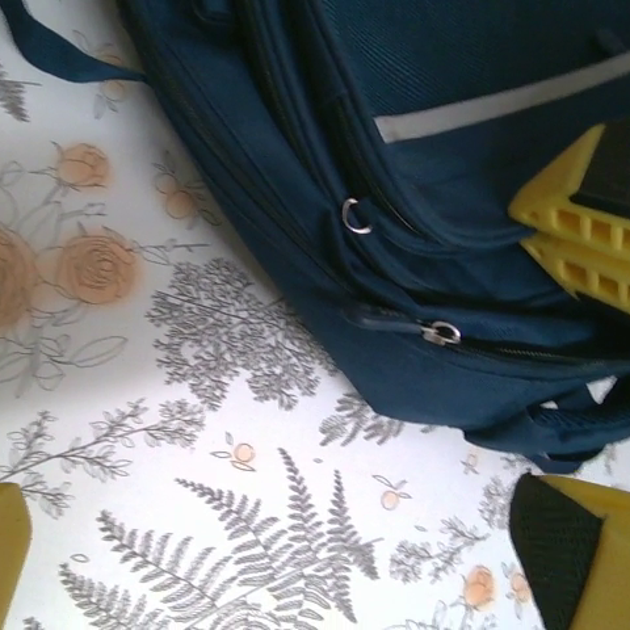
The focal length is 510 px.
What planar move lines the claw up with the bag at column 365, row 137, no forward motion? Use centimetres.
Answer:
3.2 centimetres to the right, 5.1 centimetres up
What is the depth gap between the gripper fingertips and the bag at column 365, row 137, along the approach direction only? Use centimetres.
Answer:
11.1 centimetres
